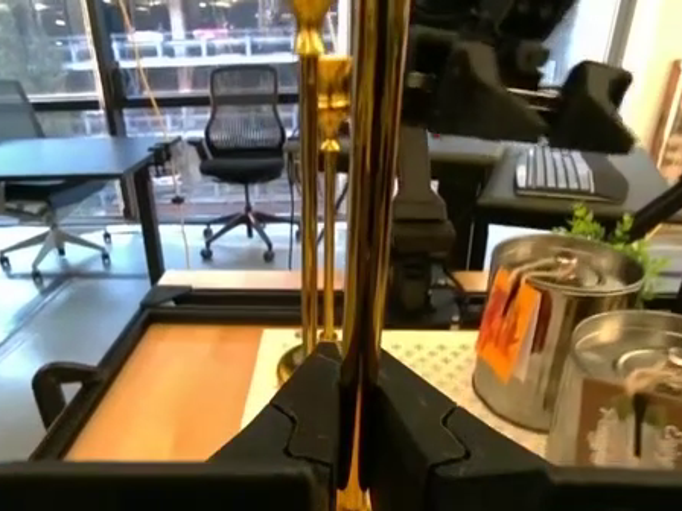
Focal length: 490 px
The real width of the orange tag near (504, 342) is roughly 25 millimetres.
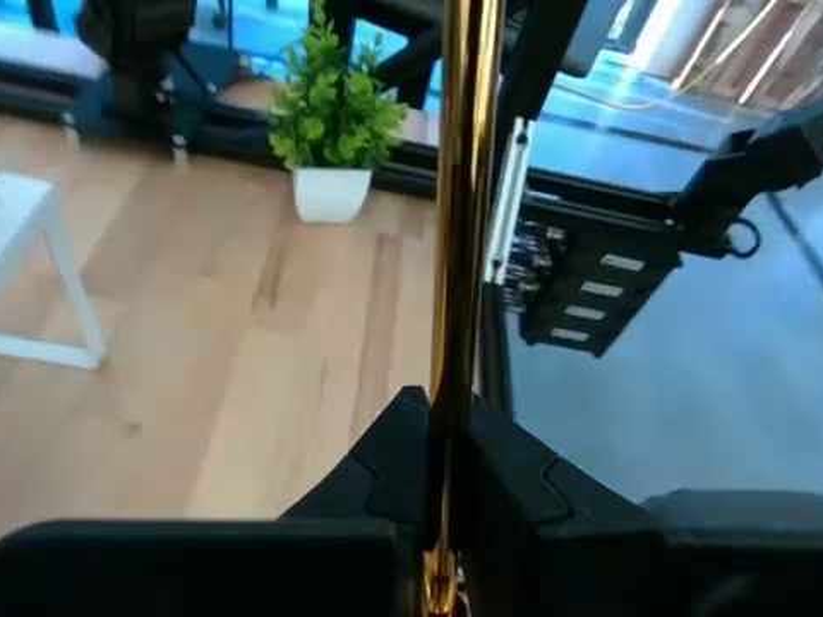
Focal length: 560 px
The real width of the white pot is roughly 64 millimetres.
